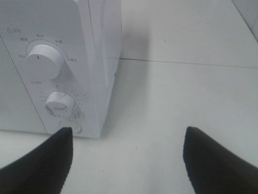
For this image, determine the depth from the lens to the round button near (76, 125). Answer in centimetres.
32.9 cm

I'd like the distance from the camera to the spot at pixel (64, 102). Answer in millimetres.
267 mm

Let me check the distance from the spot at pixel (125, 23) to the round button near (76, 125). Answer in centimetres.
44.3 cm

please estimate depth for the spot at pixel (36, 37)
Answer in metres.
0.217 m

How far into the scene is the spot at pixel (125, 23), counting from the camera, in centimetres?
66.8 cm

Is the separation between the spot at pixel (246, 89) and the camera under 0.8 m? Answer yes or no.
Yes

